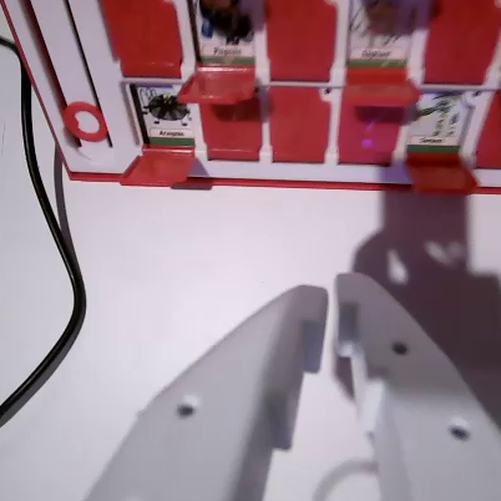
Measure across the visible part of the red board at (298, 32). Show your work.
True size ≈ 2.7 cm
Edges: (267, 32), (335, 32)
Apparent size = 335 − 267 = 68 px
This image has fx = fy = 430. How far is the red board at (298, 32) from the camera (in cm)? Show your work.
Distance from the camera = focal length × true size ÷ apparent size = 430 × 2.7 ÷ 68 = 17.1 cm
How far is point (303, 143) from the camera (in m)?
0.205
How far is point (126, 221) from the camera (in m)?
0.230
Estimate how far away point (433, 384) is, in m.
0.068
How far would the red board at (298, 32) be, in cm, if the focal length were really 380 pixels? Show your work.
Distance from the camera = focal length × true size ÷ apparent size = 380 × 2.7 ÷ 68 = 15.1 cm
